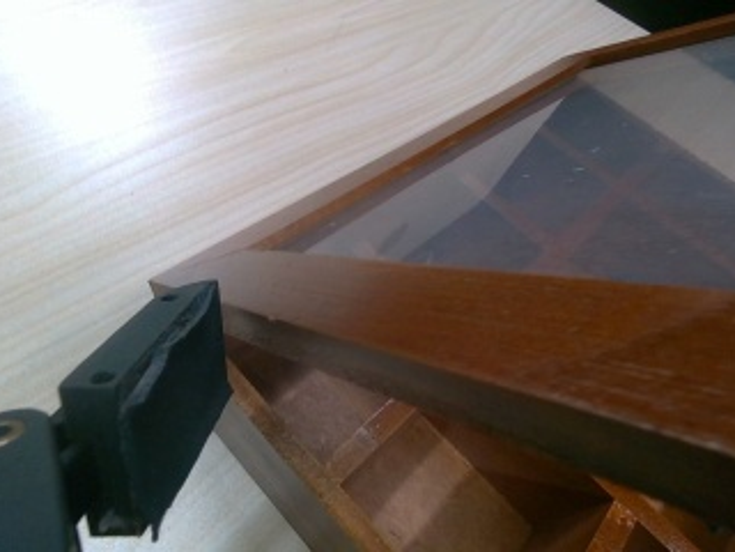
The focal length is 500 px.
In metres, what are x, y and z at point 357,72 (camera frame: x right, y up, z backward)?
(-0.007, 0.136, -0.333)

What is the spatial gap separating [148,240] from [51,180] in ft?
0.185

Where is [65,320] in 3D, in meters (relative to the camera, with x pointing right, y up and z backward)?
(-0.117, -0.017, -0.191)

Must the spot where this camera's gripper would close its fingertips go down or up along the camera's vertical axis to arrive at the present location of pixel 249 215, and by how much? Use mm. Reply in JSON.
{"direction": "up", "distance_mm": 37}

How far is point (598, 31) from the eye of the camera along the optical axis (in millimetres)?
463

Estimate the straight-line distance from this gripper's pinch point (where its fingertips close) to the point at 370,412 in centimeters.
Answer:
9.3

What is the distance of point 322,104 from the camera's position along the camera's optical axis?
1.000 feet

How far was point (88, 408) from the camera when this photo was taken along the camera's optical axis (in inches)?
2.51

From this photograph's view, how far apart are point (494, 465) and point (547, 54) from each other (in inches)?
13.91

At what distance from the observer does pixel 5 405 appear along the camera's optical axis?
0.169 metres

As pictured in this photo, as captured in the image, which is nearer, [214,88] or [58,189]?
[58,189]

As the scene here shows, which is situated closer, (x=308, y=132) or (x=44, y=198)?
(x=44, y=198)

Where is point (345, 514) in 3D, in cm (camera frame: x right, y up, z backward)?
(-0.5, -5.5, -11.5)

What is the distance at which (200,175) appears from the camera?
0.249m

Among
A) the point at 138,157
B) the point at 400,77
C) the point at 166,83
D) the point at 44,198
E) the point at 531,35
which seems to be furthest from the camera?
the point at 531,35

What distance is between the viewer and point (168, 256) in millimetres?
218

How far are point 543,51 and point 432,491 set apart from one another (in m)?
0.372

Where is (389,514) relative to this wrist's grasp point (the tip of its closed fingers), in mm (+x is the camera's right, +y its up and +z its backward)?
(-1, -75, -60)

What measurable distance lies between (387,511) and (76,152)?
0.216 m

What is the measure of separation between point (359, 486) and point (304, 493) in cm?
5.8

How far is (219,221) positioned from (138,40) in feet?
0.499

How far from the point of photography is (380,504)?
17.5cm

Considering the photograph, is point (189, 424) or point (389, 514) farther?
point (389, 514)

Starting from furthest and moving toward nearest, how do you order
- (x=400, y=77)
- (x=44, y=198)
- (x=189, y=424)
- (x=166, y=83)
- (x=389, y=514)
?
(x=400, y=77)
(x=166, y=83)
(x=44, y=198)
(x=389, y=514)
(x=189, y=424)

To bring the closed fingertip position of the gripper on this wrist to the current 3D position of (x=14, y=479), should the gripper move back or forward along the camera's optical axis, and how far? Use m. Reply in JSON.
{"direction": "back", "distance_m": 0.060}

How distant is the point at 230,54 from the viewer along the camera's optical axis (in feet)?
1.028

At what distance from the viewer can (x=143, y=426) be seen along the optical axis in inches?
2.64
